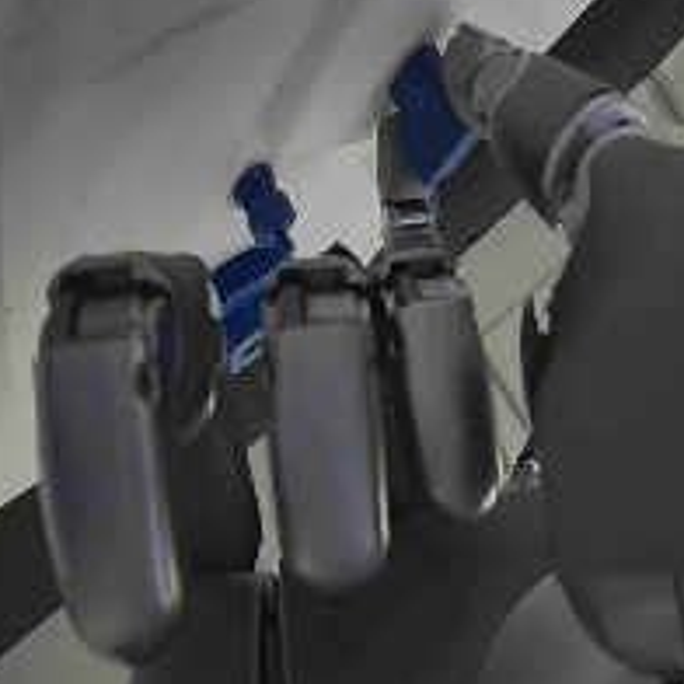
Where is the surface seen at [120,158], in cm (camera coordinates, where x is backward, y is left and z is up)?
(-9.6, 4.9, 2.8)

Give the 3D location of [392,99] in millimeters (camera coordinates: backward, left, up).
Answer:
(-134, -13, 58)

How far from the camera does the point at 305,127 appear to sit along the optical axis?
0.125m

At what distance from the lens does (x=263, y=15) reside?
87 mm

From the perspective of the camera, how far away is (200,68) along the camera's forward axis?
8.9 cm

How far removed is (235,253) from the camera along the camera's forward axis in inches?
6.88

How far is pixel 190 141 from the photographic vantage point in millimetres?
107

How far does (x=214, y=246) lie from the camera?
160 millimetres

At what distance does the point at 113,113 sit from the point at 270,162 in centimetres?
6.1

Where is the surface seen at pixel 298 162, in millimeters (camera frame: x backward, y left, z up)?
(-150, 15, 45)

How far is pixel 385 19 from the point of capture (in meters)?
0.103

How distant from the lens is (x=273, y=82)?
10.8cm

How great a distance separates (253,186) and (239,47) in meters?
0.048

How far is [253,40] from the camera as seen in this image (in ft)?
0.301
